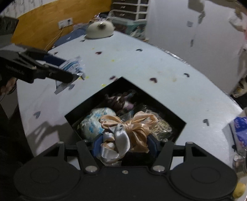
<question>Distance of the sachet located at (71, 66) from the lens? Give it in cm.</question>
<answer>Roughly 17.2 cm.</answer>
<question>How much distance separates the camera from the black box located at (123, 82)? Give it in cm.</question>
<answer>Roughly 28.9 cm.</answer>
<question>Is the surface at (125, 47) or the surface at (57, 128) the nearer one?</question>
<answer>The surface at (57, 128).</answer>
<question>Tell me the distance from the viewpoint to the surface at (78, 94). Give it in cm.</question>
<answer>Roughly 33.7 cm.</answer>
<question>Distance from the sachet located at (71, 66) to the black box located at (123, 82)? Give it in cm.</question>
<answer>Roughly 14.7 cm.</answer>
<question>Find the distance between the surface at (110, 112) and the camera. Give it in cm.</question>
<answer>Roughly 22.9 cm.</answer>
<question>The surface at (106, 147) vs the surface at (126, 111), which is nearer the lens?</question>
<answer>The surface at (106, 147).</answer>
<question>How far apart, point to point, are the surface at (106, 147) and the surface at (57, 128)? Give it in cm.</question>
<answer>Roughly 22.3 cm.</answer>
